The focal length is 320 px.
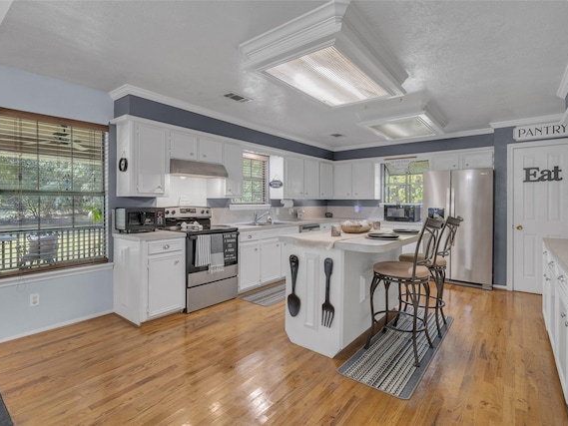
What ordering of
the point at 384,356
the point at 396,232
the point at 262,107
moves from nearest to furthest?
the point at 384,356, the point at 396,232, the point at 262,107

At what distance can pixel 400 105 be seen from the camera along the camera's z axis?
376 centimetres

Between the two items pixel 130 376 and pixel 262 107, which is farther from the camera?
pixel 262 107

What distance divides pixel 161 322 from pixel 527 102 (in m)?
4.94

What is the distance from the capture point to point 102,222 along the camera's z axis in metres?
3.53

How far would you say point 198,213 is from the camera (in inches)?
168

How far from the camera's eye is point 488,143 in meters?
5.25

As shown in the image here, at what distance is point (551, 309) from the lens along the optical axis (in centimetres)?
262

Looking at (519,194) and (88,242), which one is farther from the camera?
(519,194)

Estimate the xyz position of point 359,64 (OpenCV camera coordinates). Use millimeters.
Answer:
(547, -1080, 2316)

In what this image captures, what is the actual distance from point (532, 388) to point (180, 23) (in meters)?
3.52

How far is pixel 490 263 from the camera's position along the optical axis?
4806mm

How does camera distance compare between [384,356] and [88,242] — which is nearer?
[384,356]

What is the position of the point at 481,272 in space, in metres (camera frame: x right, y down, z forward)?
(2.94, 0.89, 4.83)

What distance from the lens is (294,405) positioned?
78.8 inches

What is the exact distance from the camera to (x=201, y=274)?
369 centimetres

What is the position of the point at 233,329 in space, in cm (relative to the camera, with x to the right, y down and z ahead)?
(-52, 117, 315)

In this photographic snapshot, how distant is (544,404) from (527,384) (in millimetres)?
223

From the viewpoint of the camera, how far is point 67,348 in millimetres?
2689

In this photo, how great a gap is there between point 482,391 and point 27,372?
3.30 metres

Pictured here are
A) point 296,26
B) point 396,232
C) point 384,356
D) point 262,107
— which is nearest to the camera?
point 296,26

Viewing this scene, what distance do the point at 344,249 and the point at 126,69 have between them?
258 centimetres

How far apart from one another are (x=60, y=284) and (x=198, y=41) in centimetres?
275
